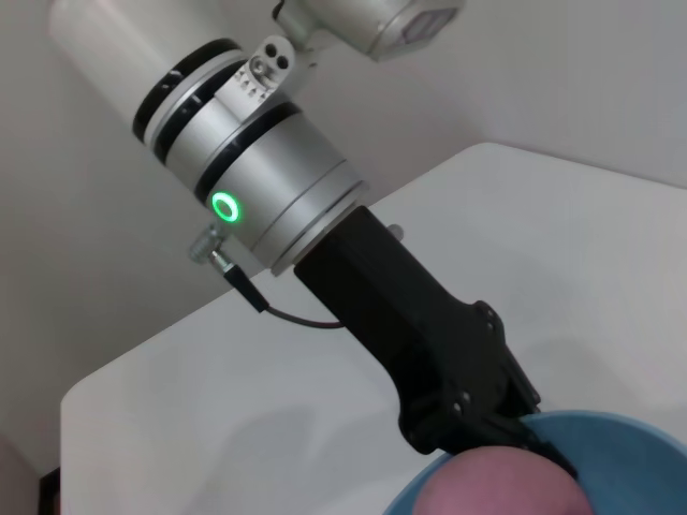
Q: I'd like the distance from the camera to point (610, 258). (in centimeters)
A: 57.2 centimeters.
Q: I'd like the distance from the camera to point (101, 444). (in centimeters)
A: 64.6 centimeters.
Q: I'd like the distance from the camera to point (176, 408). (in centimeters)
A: 64.5 centimeters.
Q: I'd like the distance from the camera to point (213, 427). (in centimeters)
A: 59.6 centimeters.
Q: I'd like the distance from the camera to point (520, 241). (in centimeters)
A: 64.2 centimeters.
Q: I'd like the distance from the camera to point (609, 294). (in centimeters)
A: 53.6 centimeters.
